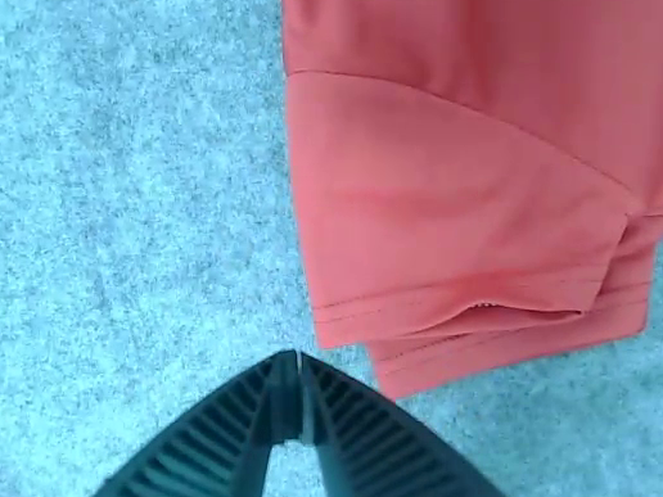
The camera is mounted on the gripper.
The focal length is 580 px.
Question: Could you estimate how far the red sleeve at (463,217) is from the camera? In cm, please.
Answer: 20.1 centimetres

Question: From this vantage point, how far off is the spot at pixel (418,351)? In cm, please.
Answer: 22.1 centimetres

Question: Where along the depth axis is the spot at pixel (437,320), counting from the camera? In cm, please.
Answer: 20.6 centimetres

